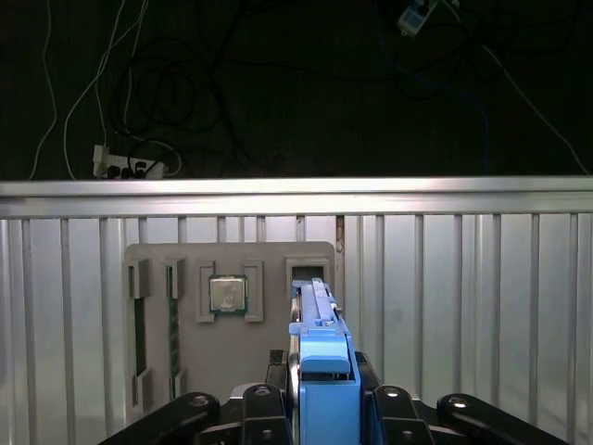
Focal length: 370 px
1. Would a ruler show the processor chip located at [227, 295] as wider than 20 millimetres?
yes
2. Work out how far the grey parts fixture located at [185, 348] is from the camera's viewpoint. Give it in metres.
0.364 metres from the camera.
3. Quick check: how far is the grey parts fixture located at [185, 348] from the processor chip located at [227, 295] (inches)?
About 2.9 inches, straight-line.
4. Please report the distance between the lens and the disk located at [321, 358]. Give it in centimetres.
Roughly 12.8 centimetres.
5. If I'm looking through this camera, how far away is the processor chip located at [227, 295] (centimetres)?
The processor chip located at [227, 295] sits about 35.0 centimetres away.
